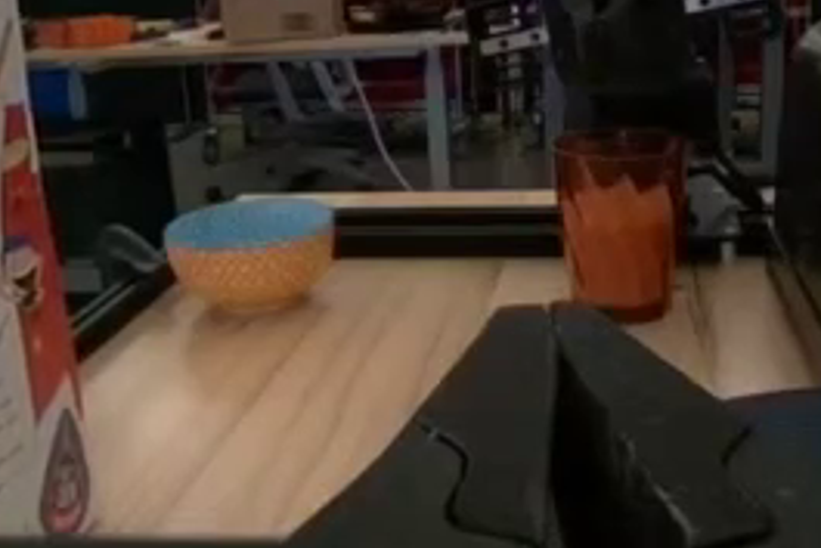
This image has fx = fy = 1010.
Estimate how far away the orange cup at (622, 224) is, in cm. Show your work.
Real size ≈ 7.3 cm
Edge pixels: (562, 224), (676, 224)
Size in pixels = 676 - 562 = 114 px
Depth = focal length · real size / size in pixels = 1010 · 7.3 / 114 = 64.7 cm
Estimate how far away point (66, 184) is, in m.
3.116
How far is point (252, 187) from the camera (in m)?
4.300
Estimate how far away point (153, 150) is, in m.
3.427
